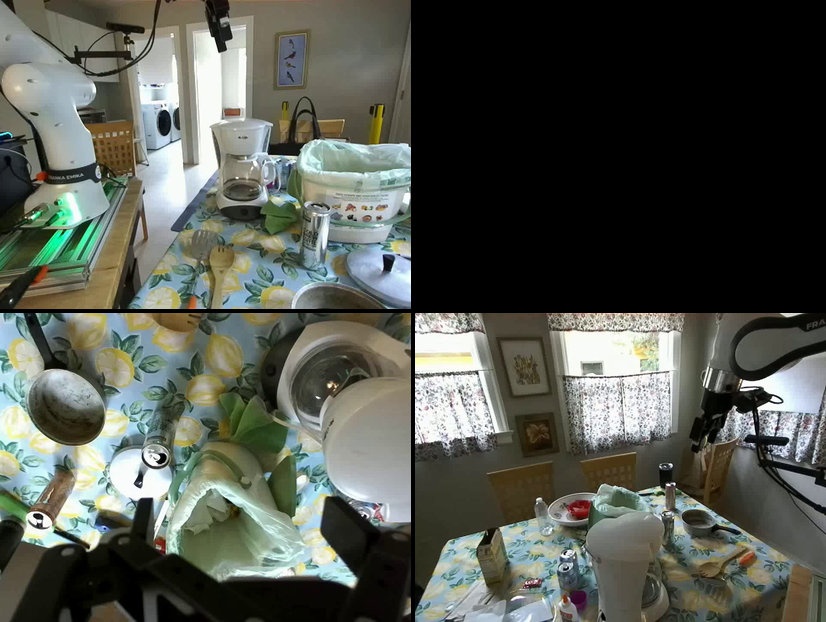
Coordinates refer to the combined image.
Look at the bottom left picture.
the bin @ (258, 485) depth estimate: 59.3 centimeters
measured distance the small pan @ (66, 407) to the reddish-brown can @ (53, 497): 20.0 centimeters
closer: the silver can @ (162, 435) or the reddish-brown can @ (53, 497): The silver can
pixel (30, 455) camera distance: 73.4 centimeters
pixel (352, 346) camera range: 53.2 centimeters
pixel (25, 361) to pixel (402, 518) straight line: 69.8 centimeters
